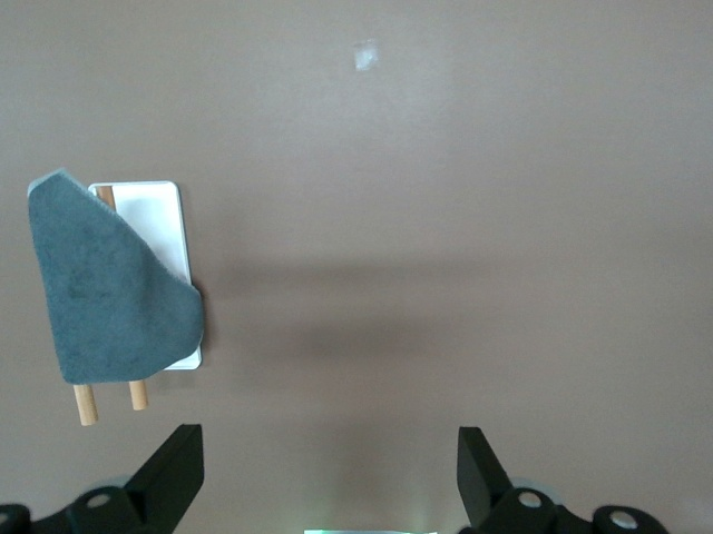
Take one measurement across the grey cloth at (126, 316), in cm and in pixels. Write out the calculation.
True size ~ 18.1 cm
Opposite edges: (103, 204), (139, 379)
Apparent size = sqrt((139 - 103)**2 + (379 - 204)**2) = 179 px
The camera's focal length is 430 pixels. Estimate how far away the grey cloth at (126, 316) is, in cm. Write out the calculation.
Distance from the camera = focal length * true size / apparent size = 430 * 18.1 / 179 = 43.5 cm
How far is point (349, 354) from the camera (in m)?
0.56
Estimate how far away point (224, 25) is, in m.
0.47
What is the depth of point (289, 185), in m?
0.51
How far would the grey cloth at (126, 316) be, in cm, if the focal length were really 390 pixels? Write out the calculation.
Distance from the camera = focal length * true size / apparent size = 390 * 18.1 / 179 = 39.4 cm
